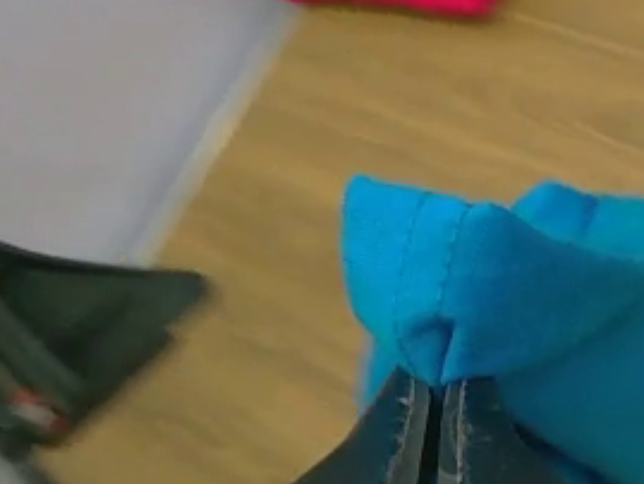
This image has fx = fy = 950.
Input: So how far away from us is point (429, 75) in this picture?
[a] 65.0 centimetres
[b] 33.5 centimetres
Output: a
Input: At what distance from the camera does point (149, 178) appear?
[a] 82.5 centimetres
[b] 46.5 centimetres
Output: a
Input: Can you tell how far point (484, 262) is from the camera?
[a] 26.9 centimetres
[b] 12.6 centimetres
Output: b
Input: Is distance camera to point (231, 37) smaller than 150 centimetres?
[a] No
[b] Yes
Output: b
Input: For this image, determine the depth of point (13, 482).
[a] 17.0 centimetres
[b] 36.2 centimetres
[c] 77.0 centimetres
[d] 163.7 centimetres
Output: c
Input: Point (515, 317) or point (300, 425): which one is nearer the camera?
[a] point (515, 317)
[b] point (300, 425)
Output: a
